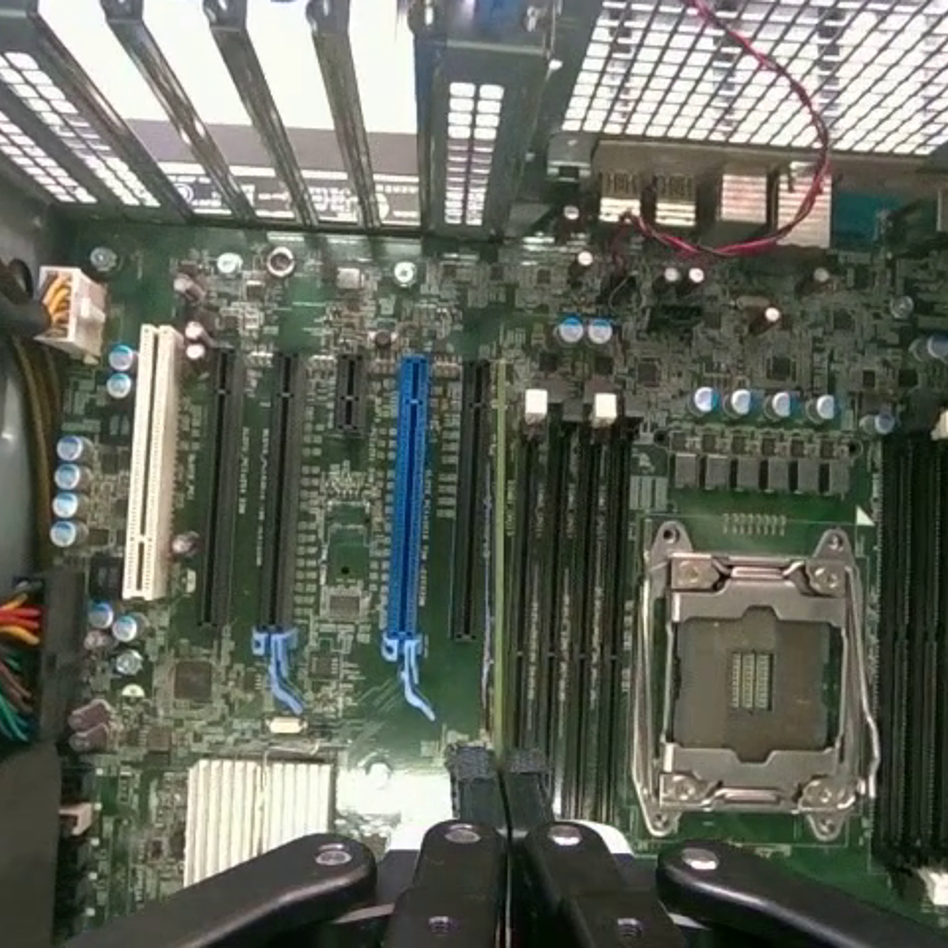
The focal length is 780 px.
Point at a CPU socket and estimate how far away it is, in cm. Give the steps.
Position in the image: (751, 710)
Edges: (752, 810), (761, 555)
Apparent size = √((761 − 752)² + (810 − 555)²) = 255 px
True size ≈ 8.3 cm
Distance from the camera = focal length × true size ÷ apparent size = 780 × 8.3 ÷ 255 = 25.4 cm
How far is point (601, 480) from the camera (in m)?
0.258
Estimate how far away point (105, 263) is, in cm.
25.7
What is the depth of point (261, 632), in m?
0.245
